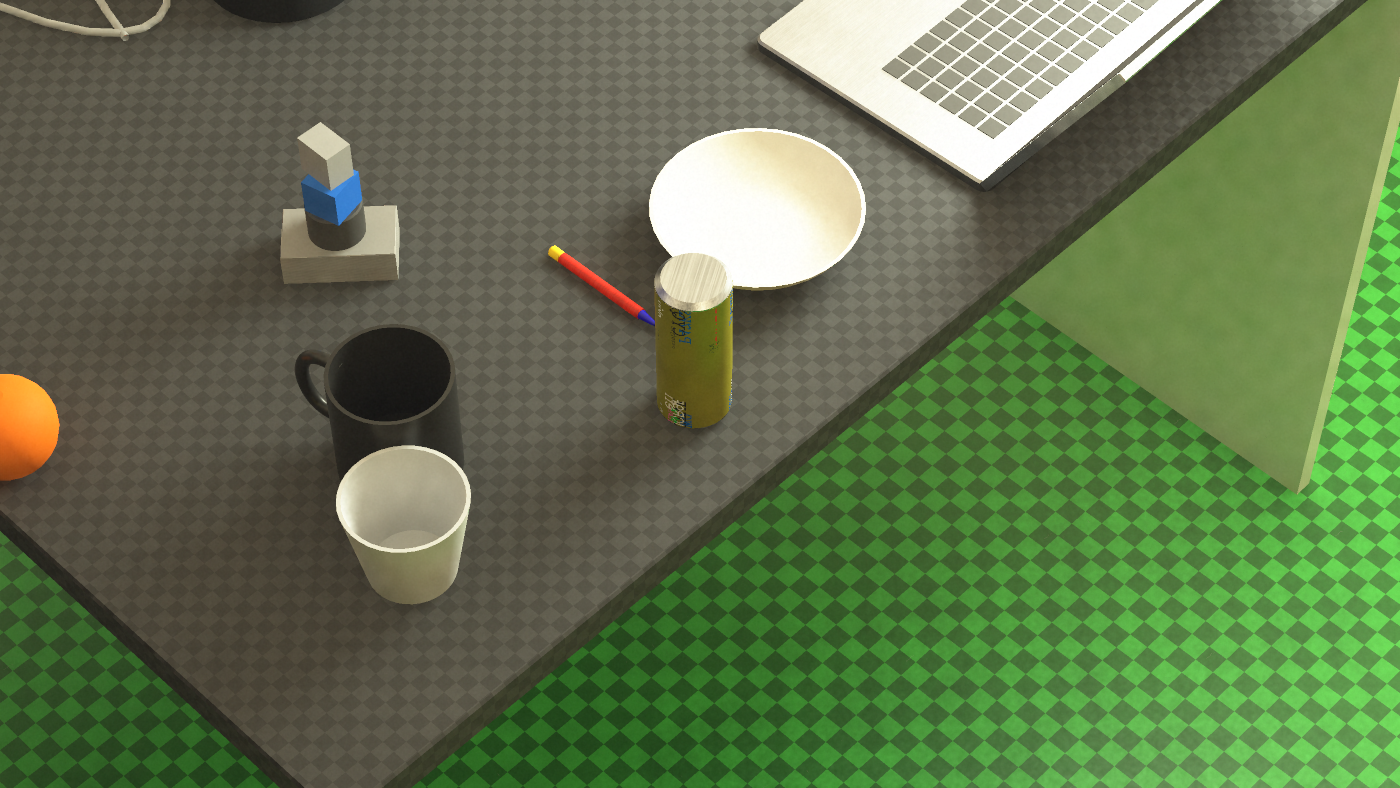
- how far is the bowl at pixel (759, 206) from the block at pixel (325, 156) in real life
In meters, please. Roughly is fine. Number only.
= 0.3
- How far away does the mug at pixel (385, 392) sit from the point where this was shot? In meters, please. Roughly is fine. Number only.
= 2.1
- Estimate how far from the lens the cube at pixel (332, 200) is. In meters, please. Roughly is fine. Number only.
= 2.1
- Looking at this photo, what's the depth of pixel (469, 539)? In meters, please. Roughly is fine. Number only.
= 2.1
- The bowl at pixel (759, 206) — depth? In meters, please. Roughly is fine. Number only.
= 2.3
- From where this photo was taken, how far away is the block at pixel (325, 156)? In meters, please. Roughly is fine. Number only.
= 2.1
- What depth would a depth sensor at the camera report for pixel (977, 276)? In meters, please. Roughly is fine. Number only.
= 2.2
- From the camera, how far is pixel (375, 182)? In meters, please. Roughly is fine. Number only.
= 2.3
